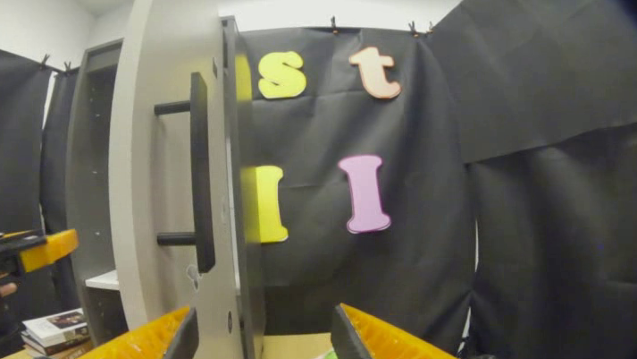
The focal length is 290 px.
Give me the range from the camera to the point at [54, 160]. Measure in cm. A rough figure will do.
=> 75
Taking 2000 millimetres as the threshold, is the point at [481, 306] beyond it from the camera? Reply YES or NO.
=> NO.
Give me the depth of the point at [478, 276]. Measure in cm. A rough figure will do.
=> 90
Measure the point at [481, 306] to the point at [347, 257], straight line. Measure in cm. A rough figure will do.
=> 61
